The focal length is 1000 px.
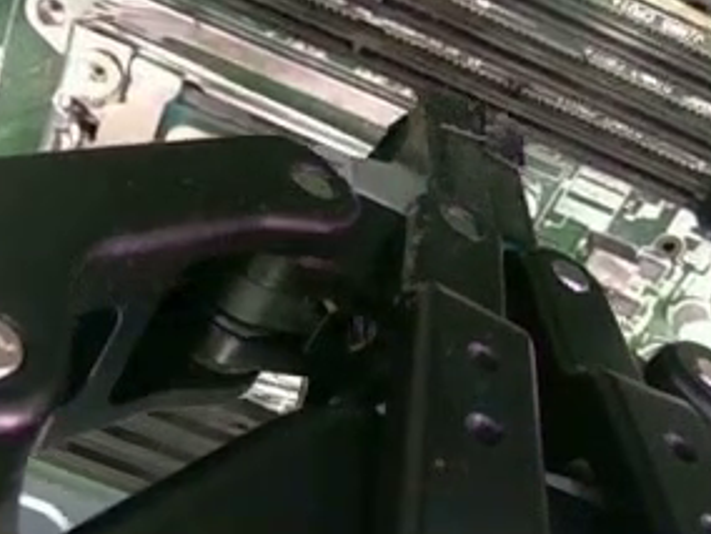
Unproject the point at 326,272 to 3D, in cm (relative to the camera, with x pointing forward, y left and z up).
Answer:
(10.8, 0.3, 0.0)

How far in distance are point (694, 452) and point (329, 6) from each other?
0.354 ft

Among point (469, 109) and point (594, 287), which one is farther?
point (469, 109)

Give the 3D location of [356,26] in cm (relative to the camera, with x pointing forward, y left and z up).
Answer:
(17.3, 0.0, 4.2)

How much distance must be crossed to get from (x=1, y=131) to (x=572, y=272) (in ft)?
0.402

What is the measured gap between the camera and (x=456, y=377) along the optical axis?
0.087m

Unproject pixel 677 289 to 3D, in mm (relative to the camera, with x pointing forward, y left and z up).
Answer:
(200, -65, -4)

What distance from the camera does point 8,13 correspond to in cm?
18.2

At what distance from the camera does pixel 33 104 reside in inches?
7.56

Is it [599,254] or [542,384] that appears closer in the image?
[542,384]

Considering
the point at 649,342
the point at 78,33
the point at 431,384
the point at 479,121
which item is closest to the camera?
the point at 431,384

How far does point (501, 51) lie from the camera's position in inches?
6.79

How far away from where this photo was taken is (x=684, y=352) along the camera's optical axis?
12.0 centimetres

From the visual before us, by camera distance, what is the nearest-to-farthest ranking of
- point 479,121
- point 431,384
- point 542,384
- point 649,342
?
point 431,384
point 542,384
point 479,121
point 649,342

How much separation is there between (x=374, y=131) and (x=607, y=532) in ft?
0.358

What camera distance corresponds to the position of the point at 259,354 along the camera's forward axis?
10.9 cm

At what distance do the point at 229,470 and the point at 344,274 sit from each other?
0.037 metres

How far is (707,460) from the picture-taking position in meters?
0.093

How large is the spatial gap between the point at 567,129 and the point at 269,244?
94 millimetres

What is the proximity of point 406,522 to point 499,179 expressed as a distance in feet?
0.256

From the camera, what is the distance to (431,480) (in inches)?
2.93

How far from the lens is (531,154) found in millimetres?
187

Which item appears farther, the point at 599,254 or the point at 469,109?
the point at 599,254
